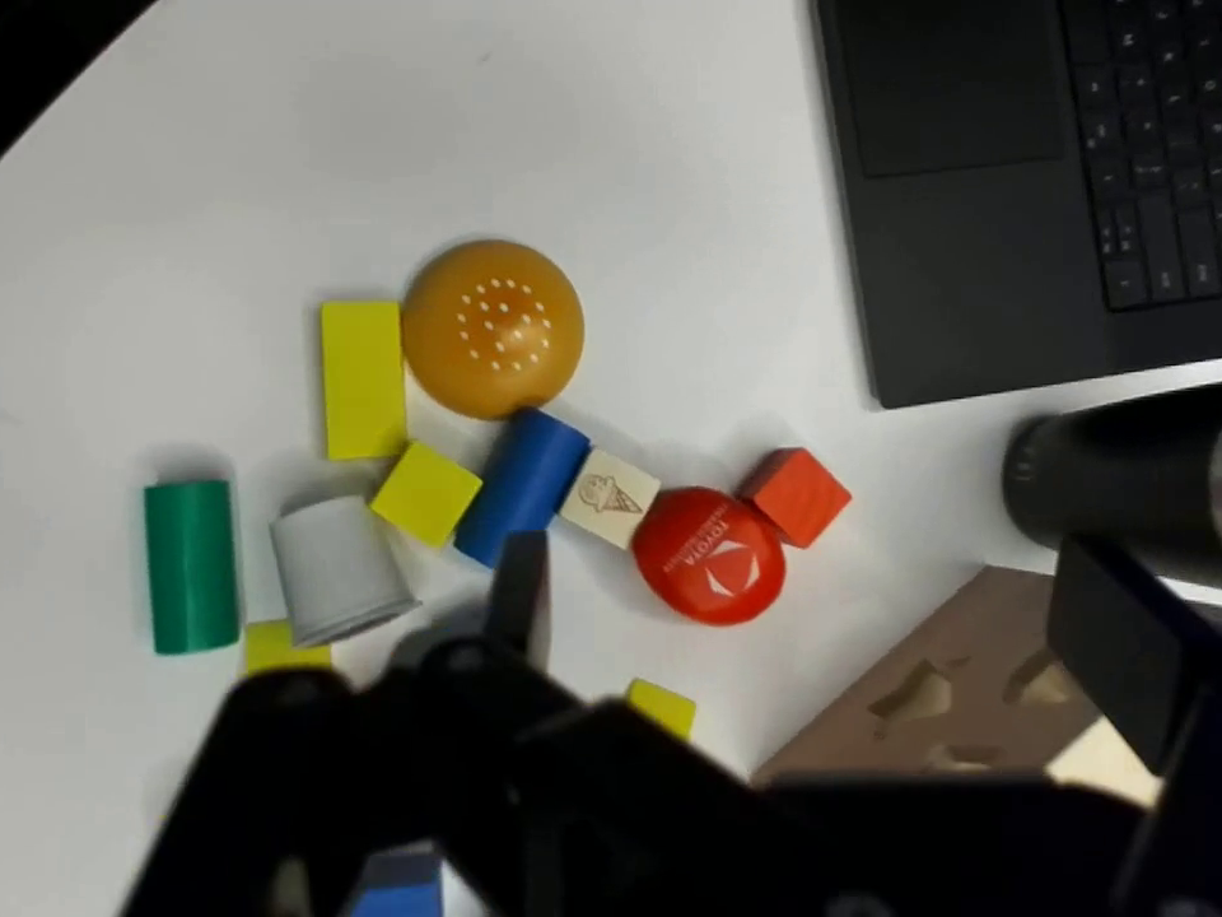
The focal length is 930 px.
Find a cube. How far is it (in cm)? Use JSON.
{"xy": [609, 499], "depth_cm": 36.3}
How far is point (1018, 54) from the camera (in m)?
0.418
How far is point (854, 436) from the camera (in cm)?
40.9
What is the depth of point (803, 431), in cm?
40.5
